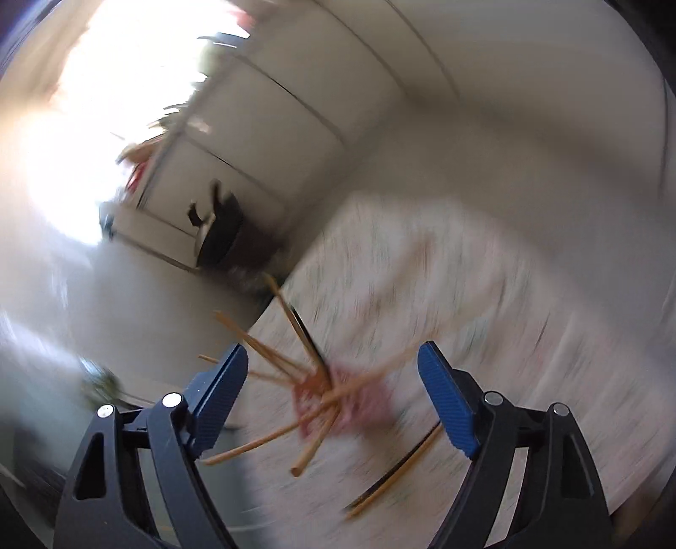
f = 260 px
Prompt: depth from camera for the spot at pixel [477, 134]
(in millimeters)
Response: Around 628 mm.

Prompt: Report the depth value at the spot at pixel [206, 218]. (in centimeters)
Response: Roughly 85.4 cm from the viewpoint.

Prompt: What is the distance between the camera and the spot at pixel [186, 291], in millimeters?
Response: The camera is 891 mm from the spot at pixel [186, 291].

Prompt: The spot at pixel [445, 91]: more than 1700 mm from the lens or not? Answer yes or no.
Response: no

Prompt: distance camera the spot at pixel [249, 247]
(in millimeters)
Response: 999 mm or so.

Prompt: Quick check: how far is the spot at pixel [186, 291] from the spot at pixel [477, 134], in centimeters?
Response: They're about 115.8 cm apart.

